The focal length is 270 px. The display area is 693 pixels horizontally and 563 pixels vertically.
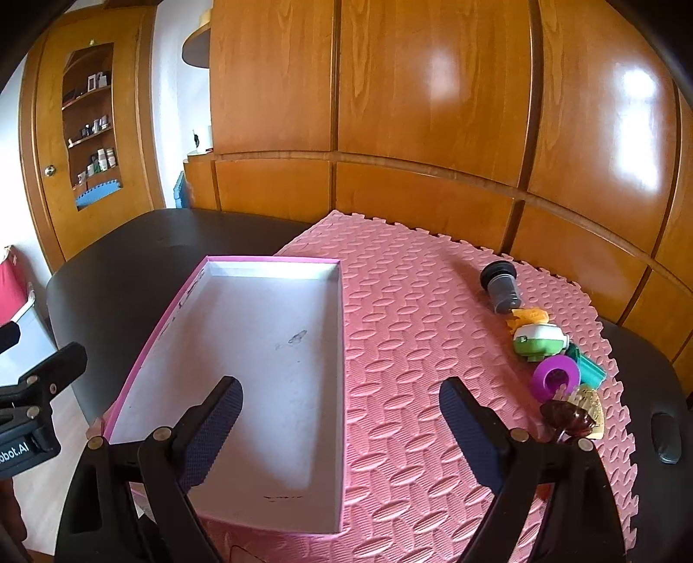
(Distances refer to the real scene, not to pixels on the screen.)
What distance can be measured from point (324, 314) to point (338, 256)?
13.6 centimetres

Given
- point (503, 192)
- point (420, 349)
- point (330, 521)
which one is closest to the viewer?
point (330, 521)

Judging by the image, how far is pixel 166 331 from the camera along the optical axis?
235 mm

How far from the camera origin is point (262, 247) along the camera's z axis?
1.582 ft

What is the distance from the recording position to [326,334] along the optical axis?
0.893ft

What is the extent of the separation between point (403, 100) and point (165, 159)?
5.808 ft

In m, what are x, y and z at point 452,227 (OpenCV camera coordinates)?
(0.221, -0.148, 0.479)

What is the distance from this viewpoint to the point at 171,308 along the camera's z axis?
0.815 feet

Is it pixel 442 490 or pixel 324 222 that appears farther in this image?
pixel 324 222

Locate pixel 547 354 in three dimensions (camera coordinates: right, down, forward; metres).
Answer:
(0.226, 0.057, 0.222)

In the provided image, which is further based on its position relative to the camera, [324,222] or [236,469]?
[324,222]

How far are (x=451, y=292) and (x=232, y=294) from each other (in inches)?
11.46

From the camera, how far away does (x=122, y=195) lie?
1.265 meters

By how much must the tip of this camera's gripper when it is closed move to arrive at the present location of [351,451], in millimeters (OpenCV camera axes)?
(7, 78, 53)

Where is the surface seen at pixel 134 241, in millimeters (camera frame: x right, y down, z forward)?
(-571, -167, 560)

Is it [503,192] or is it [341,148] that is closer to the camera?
[503,192]

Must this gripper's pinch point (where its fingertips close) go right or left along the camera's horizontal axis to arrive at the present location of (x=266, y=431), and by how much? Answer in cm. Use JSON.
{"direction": "left", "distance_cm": 6.0}

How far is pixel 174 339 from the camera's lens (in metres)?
0.246

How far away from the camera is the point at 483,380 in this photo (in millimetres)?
236

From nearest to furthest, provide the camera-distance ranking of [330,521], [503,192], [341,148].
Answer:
1. [330,521]
2. [503,192]
3. [341,148]

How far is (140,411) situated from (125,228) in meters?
0.811

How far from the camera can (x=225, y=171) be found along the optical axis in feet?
2.051

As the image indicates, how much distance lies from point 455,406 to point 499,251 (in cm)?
48.1

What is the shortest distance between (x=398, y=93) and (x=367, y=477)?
552 mm

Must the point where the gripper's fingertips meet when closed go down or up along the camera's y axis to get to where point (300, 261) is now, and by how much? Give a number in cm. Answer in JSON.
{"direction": "up", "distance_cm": 8.9}

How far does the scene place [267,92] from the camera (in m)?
0.447

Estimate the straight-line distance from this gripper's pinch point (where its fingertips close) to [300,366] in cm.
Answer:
11.9
